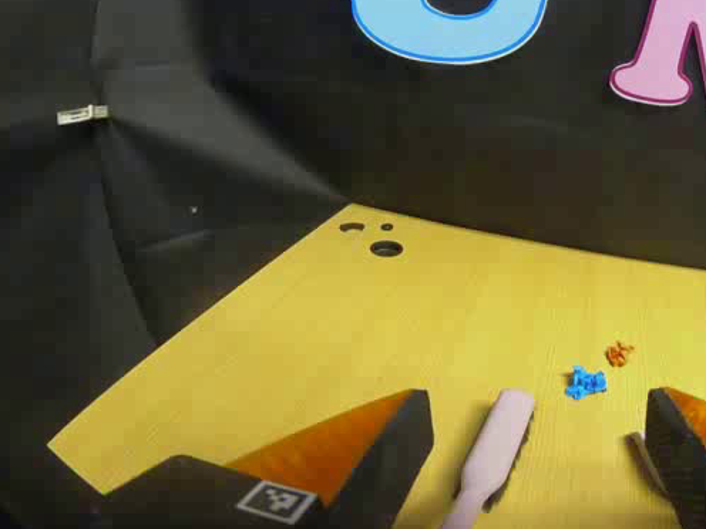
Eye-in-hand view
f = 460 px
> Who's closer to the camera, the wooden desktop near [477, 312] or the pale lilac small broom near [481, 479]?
the pale lilac small broom
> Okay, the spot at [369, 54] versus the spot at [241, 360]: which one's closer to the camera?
the spot at [241, 360]
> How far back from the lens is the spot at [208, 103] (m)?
0.883 metres
